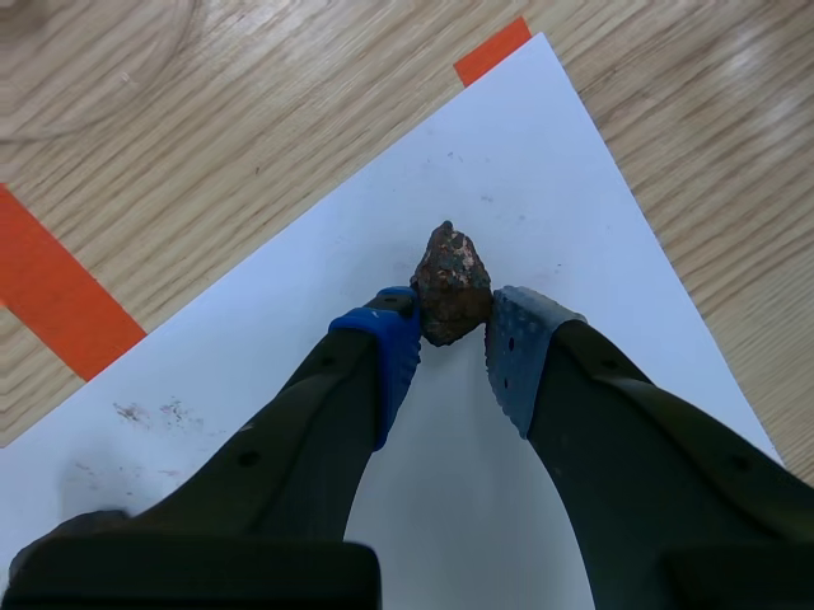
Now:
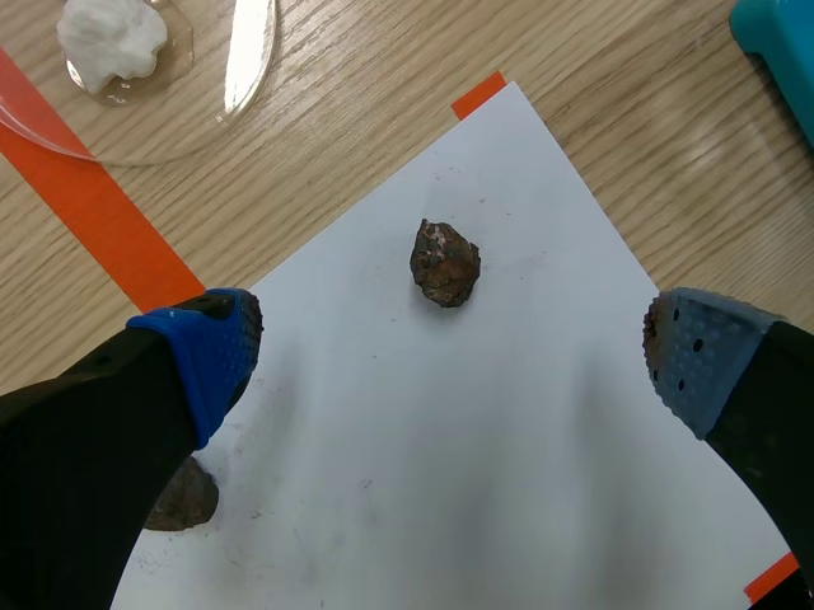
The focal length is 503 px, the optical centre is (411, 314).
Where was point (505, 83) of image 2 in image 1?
[530, 35]
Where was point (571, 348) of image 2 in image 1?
hidden
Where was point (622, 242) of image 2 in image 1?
[662, 253]
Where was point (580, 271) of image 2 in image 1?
[608, 289]
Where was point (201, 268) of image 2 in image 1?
[114, 283]
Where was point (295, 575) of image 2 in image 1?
out of view
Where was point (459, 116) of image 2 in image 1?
[465, 80]
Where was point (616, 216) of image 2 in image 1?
[658, 221]
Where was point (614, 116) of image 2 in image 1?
[672, 86]
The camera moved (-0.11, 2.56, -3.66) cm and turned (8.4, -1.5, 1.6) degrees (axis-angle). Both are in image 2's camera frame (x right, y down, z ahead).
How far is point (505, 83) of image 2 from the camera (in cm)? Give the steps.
In image 1: (530, 35)
Lens distortion: small
Corrected for the turn = (530, 35) rotated by (-8.4, 1.5, -1.6) degrees = (529, 120)
Parallax in y = 120 - 83 = 37 px
Pixels from centre = 120 - 314 = -194 px
Depth = (focal length × move down - pixels from centre × move ahead) / parallax = (503 × 2.56 - (-194) × (-3.66)) / 37 = (1287.68 - 710.04) / 37 = 577.64 / 37 = 15.6 cm
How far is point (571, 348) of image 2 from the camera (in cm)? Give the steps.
In image 1: hidden, so can't triangulate
Depth by eye ≈ 16.9 cm
